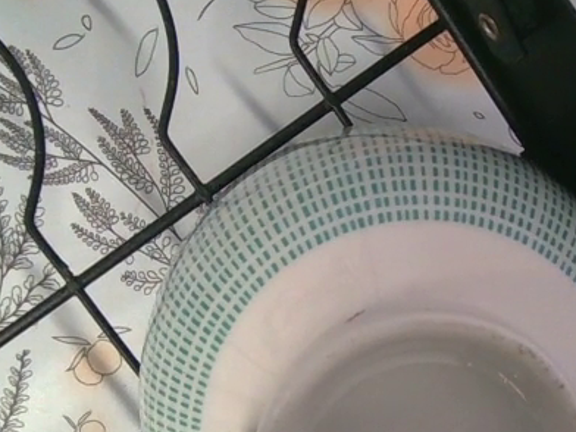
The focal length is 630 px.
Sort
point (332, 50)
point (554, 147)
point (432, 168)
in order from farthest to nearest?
point (332, 50), point (554, 147), point (432, 168)

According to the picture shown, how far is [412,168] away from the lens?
0.351ft

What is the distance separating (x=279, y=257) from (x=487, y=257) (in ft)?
0.110

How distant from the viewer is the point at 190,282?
0.376ft

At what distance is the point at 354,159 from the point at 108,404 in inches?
4.18

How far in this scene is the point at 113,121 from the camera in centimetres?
17.5

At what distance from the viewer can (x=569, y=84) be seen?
0.359 feet

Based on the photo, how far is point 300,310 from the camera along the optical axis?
3.93 inches

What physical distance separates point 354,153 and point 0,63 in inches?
4.33

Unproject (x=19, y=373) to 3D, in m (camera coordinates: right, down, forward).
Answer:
(-0.069, 0.042, 0.177)

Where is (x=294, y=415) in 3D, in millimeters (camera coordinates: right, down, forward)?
(1, 28, 87)

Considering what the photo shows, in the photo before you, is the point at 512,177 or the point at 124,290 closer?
the point at 512,177

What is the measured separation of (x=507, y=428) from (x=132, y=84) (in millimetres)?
131

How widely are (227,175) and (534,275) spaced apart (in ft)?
0.309

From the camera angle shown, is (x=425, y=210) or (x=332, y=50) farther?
(x=332, y=50)

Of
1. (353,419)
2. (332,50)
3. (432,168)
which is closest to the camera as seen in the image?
(353,419)

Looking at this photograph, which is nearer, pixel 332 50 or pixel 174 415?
pixel 174 415

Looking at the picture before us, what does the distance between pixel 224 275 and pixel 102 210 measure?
76mm

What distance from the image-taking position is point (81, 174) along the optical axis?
0.176 metres

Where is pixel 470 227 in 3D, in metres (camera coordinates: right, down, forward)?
(0.030, 0.002, 0.100)

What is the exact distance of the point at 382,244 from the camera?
0.100m

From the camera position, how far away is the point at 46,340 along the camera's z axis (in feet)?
0.579

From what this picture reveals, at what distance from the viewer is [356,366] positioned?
0.086 meters
